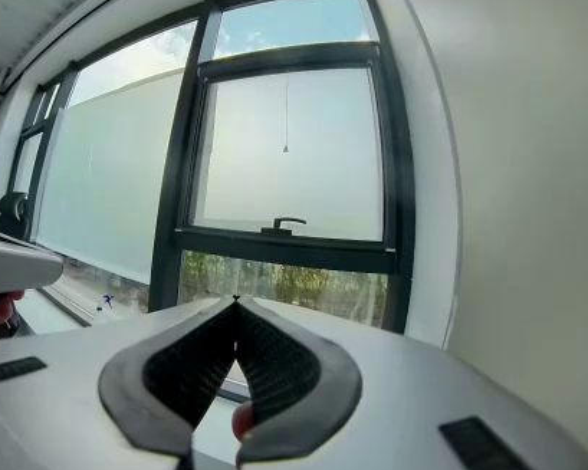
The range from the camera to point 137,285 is 101.2 cm.
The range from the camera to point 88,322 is 90.5 cm.
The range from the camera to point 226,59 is 78.6 cm.
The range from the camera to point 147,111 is 91.0 cm.
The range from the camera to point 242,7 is 87.1 cm.
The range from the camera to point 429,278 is 60.1 cm.
